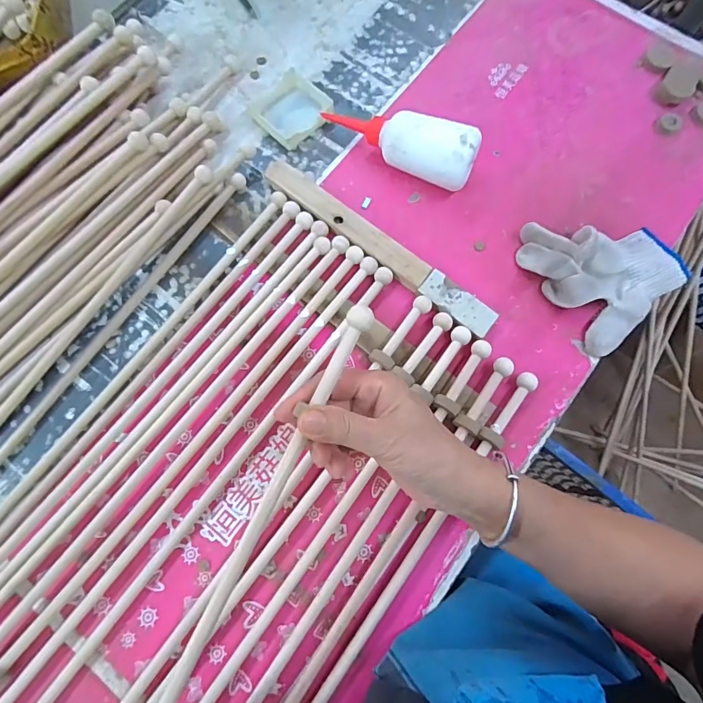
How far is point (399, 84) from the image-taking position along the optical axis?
1.684 ft

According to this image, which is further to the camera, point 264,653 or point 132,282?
point 132,282

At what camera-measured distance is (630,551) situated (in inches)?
11.10

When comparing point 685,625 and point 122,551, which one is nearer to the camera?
point 685,625

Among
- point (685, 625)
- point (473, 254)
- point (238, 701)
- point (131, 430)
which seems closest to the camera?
point (685, 625)

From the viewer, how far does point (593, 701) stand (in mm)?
220

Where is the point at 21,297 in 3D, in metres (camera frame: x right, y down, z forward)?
(-0.320, -0.052, 0.413)

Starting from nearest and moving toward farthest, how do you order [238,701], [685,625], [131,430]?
[685,625] → [238,701] → [131,430]

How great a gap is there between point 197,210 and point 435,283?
268 millimetres

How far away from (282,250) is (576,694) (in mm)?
419

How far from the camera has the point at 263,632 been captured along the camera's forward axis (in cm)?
36.9

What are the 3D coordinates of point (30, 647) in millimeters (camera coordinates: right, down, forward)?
(-273, 251, 362)

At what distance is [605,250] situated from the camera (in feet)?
1.421

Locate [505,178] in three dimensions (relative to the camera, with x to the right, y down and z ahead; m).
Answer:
(0.173, -0.194, 0.478)

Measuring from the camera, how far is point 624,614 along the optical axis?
28.4 cm

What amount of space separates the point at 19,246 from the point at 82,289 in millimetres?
64

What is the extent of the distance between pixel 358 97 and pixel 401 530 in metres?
0.484

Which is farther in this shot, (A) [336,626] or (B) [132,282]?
(B) [132,282]

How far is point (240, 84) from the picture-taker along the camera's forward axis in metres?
0.511

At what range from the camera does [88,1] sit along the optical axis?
52.7 centimetres

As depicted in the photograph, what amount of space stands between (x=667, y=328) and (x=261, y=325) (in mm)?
780

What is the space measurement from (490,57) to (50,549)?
708mm

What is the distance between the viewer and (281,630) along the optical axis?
0.372 m
